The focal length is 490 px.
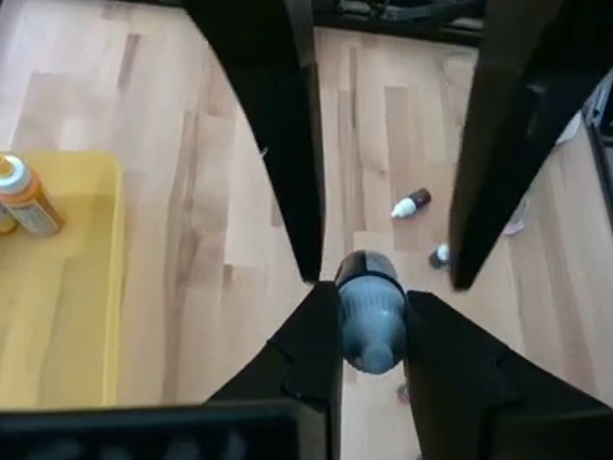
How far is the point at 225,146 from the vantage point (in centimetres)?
53.8

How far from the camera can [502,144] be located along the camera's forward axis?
0.319 feet

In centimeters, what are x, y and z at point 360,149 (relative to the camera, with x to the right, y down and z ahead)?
(6.2, -9.2, 56.1)

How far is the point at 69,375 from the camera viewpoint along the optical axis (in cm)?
43.2

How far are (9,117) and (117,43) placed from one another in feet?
0.468

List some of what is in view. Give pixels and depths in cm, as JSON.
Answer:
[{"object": "translucent yellow tray", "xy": [25, 322], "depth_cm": 44.3}]

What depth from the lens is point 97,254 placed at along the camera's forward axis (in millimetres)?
475

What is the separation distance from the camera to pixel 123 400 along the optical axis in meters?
0.430

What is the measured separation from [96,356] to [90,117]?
24.9 cm

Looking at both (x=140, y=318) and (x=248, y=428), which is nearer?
(x=248, y=428)

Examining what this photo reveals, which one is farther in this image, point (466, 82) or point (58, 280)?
point (466, 82)

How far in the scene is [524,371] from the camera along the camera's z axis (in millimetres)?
67

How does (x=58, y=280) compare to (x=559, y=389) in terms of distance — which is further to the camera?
(x=58, y=280)

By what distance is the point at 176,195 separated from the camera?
1.670 ft

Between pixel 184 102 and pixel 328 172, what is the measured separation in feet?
0.585

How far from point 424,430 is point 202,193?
0.452 meters

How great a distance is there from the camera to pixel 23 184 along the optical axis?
40.0 cm

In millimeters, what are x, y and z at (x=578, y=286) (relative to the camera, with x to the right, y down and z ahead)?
(305, 63, 532)
